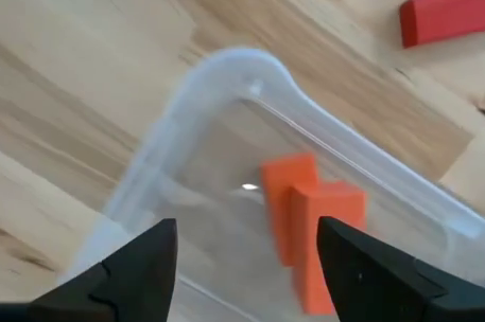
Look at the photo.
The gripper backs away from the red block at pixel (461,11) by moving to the left.
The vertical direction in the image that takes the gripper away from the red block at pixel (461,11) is down.
